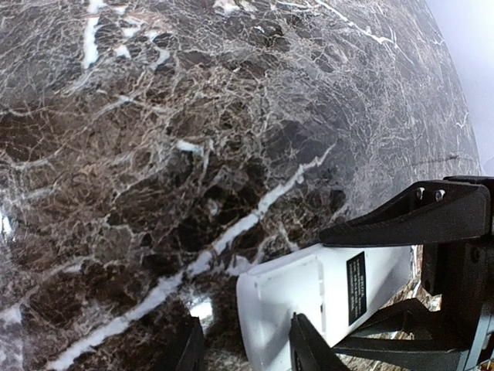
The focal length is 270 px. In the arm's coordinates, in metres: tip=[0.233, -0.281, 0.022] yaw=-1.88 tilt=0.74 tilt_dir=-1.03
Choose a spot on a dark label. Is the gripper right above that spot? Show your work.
Dark label: pixel (356, 266)
Spot straight below the gripper: (246, 327)
Offset right in the image: about 0.062 m
Offset up in the image: about 0.016 m
Image right, in the arm's axes = (cos(yaw), sin(yaw)) = (cos(-1.88), sin(-1.88)) = (-0.304, -0.953)
Image up, in the arm's axes = (-sin(yaw), cos(yaw)) = (0.953, -0.304)
Move = offset right * image right + offset up * image up = 0.062 * (-0.304, -0.953) + 0.016 * (0.953, -0.304) = (-0.004, -0.064) m
Target = tip + move = (0.233, -0.281) + (-0.004, -0.064) = (0.229, -0.345) m
Length of the move = sqrt((-0.004)^2 + (-0.064)^2) = 0.064 m
Lined up (within 0.02 m)? 0.064 >= 0.02, so no
